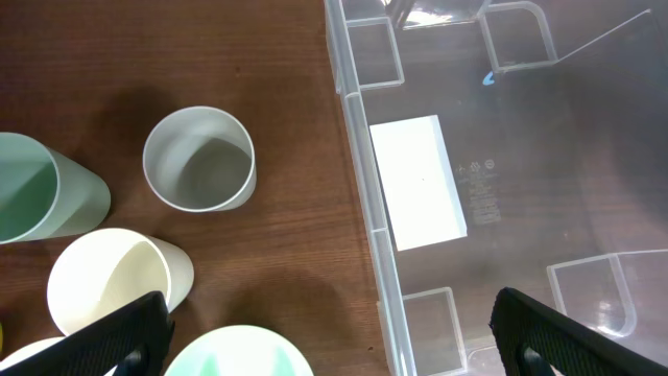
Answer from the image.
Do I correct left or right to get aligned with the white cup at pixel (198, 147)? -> Left.
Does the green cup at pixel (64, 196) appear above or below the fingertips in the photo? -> Above.
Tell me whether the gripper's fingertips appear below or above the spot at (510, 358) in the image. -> Above.
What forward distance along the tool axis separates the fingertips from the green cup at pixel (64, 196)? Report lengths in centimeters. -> Approximately 13.6 cm.
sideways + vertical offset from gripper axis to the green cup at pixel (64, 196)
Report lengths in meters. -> 0.188 m to the left, 0.036 m down.
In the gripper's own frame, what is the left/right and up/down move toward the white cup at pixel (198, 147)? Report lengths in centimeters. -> 12.0 cm to the left, 2.7 cm down.
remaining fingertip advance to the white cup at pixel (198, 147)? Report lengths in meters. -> Approximately 0.213 m.
